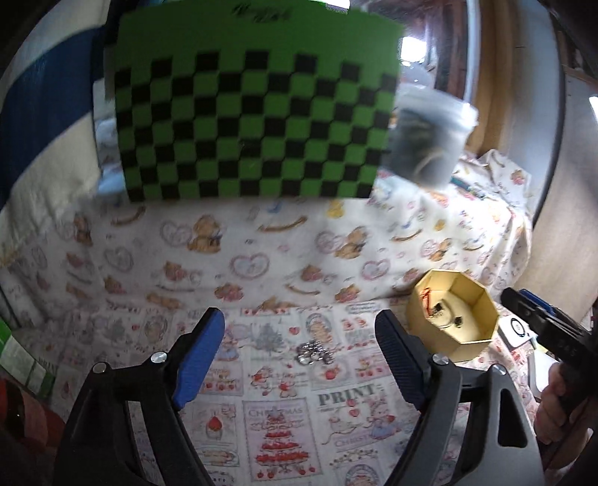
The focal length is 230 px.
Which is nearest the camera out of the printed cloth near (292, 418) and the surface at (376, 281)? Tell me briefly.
That would be the printed cloth near (292, 418).

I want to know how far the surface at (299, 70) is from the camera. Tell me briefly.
I'd say 9.6 cm.

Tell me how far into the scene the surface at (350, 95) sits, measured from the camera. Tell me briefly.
10.9 cm from the camera.

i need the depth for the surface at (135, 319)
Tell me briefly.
20.1 cm or so.

